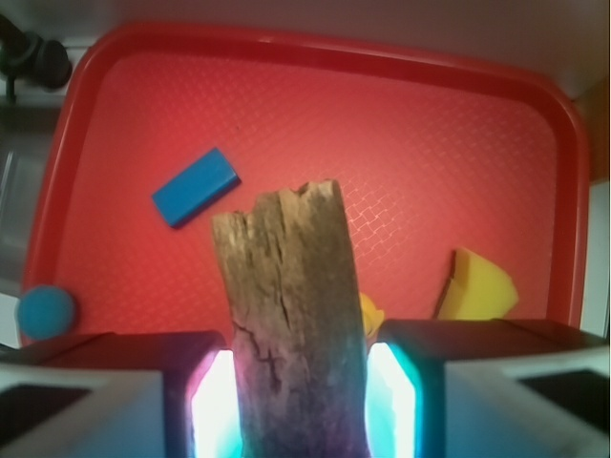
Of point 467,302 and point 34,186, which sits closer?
point 467,302

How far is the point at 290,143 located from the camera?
0.237 meters

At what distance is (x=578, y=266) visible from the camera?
200 millimetres

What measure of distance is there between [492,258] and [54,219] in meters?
0.335

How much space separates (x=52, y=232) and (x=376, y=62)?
0.937 ft

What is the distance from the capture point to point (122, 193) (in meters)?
0.241

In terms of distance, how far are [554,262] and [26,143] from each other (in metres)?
0.459

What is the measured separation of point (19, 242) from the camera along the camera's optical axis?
267mm

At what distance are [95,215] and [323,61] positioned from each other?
8.43 inches

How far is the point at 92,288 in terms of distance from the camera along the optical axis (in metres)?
0.236

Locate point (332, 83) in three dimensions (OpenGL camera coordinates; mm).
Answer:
(33, 117, -241)

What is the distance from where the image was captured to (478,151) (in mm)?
230

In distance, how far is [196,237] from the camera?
0.235 meters

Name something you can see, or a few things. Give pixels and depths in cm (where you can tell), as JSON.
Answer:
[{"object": "yellow sponge", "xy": [482, 286], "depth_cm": 18.6}, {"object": "blue block", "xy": [196, 188], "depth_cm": 22.9}, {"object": "red tray", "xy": [286, 43], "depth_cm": 23.6}, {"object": "wood chip", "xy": [286, 306]}, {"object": "blue ball", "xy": [45, 312], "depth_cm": 22.2}]

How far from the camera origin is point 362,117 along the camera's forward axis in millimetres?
237

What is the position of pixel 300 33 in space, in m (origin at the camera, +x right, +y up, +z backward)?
(0.008, 0.158, -0.241)

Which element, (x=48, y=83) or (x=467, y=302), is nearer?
(x=467, y=302)
